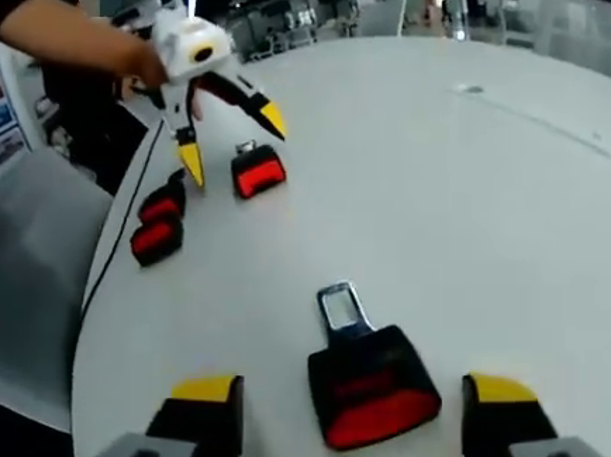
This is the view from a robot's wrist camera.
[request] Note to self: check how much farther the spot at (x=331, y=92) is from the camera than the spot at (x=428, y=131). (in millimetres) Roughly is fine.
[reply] by 221 millimeters
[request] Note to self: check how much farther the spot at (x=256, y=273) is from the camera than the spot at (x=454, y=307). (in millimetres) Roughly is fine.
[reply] by 66 millimeters
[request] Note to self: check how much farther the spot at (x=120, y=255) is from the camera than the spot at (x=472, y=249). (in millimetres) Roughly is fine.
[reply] by 132 millimeters
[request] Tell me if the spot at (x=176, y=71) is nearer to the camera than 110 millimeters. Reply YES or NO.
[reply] NO
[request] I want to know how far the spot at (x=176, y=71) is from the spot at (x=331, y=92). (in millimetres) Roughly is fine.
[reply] About 334 millimeters apart.
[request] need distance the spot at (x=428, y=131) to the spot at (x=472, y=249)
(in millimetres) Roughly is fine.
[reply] I'd say 185 millimeters.
